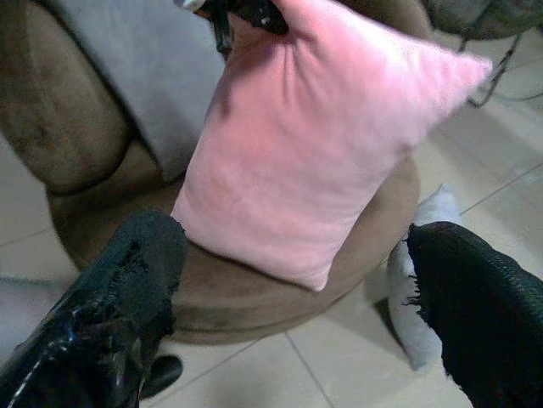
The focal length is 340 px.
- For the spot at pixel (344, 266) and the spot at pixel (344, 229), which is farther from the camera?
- the spot at pixel (344, 266)
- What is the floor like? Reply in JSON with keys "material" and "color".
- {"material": "tile", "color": "off-white"}
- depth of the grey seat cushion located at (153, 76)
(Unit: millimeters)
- 549 millimeters
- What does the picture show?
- A pink pillow is held up by a gripper over a round brown chair, with grey pillows nearby and two dark gripper fingers in the foreground.
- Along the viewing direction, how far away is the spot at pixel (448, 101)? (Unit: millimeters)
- 355 millimeters
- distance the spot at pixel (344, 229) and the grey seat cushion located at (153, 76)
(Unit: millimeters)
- 383 millimeters
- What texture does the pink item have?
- soft and plush
